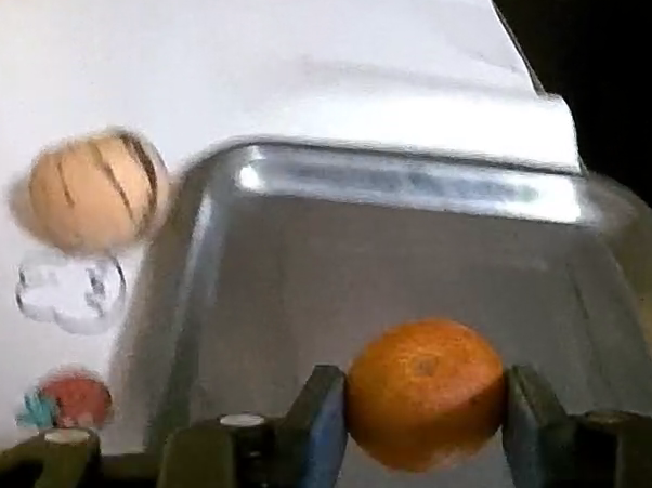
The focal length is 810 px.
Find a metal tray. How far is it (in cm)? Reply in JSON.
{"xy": [416, 262], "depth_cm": 32.0}
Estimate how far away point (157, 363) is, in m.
0.240
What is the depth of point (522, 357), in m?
0.288
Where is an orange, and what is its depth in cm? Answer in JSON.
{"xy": [427, 394], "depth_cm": 13.8}
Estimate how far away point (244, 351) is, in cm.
26.3
